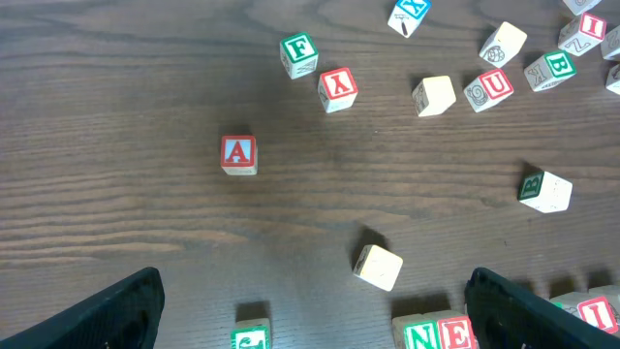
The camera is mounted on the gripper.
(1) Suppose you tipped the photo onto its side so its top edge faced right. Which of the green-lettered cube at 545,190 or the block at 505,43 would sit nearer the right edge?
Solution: the block
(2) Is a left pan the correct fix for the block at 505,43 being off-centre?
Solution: no
